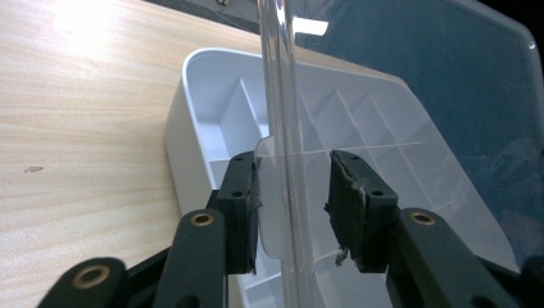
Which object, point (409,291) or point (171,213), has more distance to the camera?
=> Point (171,213).
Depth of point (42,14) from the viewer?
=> 9.1 inches.
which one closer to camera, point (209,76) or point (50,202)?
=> Point (50,202).
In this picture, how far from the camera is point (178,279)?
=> 2.0 inches.
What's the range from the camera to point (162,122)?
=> 9.5 inches.
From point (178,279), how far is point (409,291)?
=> 2.0 inches.
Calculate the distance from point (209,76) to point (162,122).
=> 2.4 inches.
